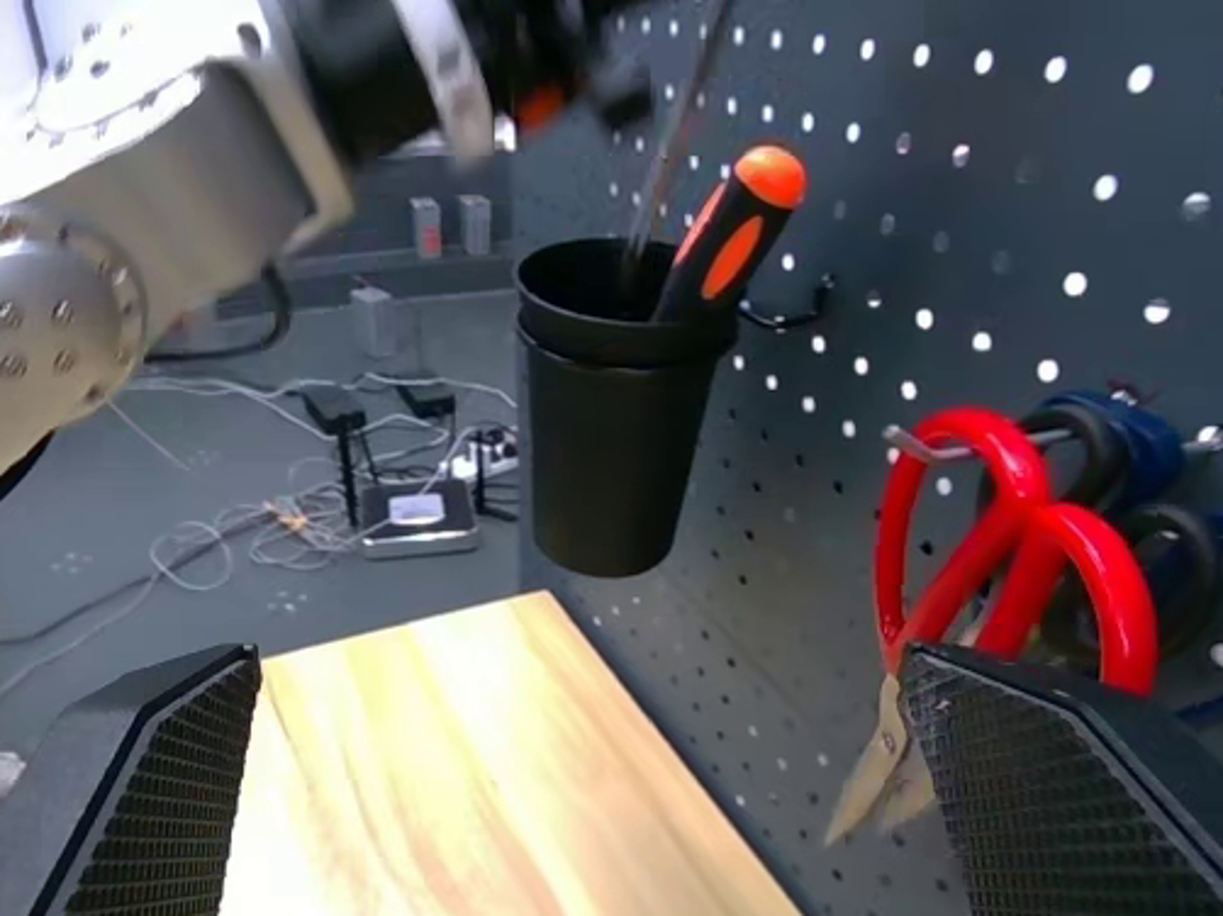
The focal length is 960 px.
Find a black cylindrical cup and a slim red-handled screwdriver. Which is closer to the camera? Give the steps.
Black cylindrical cup: pixel (617, 378), depth ≈ 31.6 cm
Slim red-handled screwdriver: pixel (741, 220), depth ≈ 28.5 cm
Compare the depths: 28.5 < 31.6
Closer to the camera: slim red-handled screwdriver
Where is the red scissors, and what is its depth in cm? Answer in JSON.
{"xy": [1026, 529], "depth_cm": 20.7}
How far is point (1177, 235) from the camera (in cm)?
21.4
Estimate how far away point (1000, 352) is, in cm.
26.8
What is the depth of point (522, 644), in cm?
62.5
